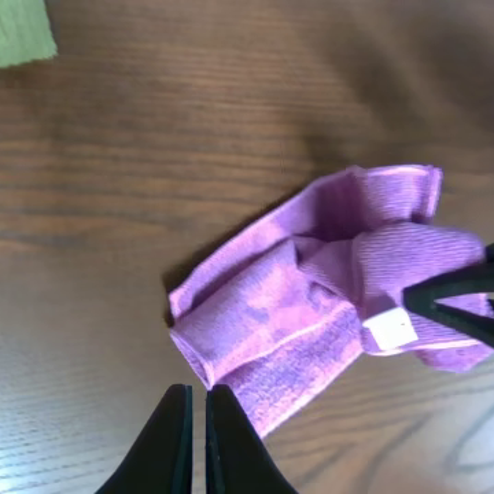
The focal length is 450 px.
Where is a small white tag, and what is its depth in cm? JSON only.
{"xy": [391, 330], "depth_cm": 25.2}
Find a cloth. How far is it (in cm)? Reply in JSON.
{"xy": [312, 272], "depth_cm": 29.1}
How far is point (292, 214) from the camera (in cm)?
32.9
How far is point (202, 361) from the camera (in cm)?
27.2
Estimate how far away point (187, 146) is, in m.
0.320
